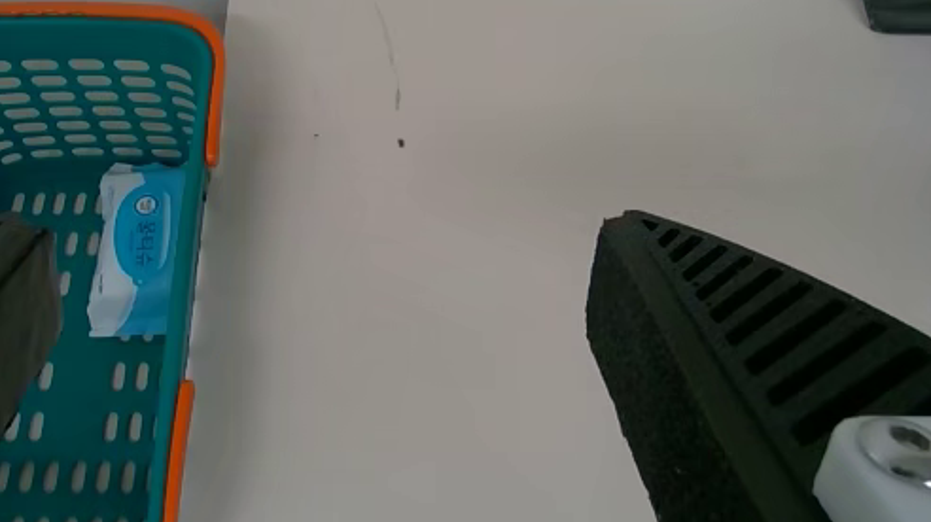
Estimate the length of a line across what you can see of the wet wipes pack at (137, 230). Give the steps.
Real size: about 13.3 cm
Edges: (126, 335), (144, 168)
Size in pixels = sqrt((144 - 126)^2 + (335 - 168)^2) = 168 px
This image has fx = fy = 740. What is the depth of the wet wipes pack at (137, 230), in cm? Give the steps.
Distance = focal length * real size / size in pixels = 740 * 13.3 / 168 = 58.6 cm
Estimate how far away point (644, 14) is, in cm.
55.1
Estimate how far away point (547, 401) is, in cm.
42.9
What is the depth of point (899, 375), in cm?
7.6
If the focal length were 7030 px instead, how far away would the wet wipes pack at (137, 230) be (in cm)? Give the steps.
Distance = focal length * real size / size in pixels = 7030 * 13.3 / 168 = 556.5 cm
